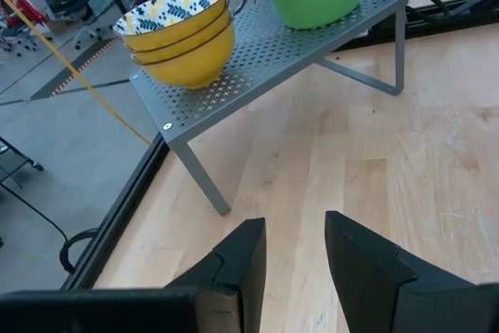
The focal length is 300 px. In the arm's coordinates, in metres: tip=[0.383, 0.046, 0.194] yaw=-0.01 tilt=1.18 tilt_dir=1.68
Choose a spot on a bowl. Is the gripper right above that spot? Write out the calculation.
Bowl: pixel (165, 52)
Going straight down, the gripper lands: below the image
Error right in the image ~ -0.101 m
Error up in the image ~ 0.208 m
Image right, in the arm's axes = (cos(yaw), sin(yaw)) = (cos(-0.01), sin(-0.01)) = (1.000, -0.010)
Image up, in the arm's axes = (-sin(yaw), cos(yaw)) = (0.010, 1.000)
Move = error right * image right + error up * image up = -0.101 * (1.000, -0.010) + 0.208 * (0.010, 1.000) = (-0.099, 0.209) m
Goal = tip + move = (0.383, 0.046) + (-0.099, 0.209) = (0.284, 0.255) m
Distance to move = sqrt((-0.099)**2 + 0.209**2) = 0.231 m
Lined up (within 0.02 m)? 0.231 >= 0.02, so no
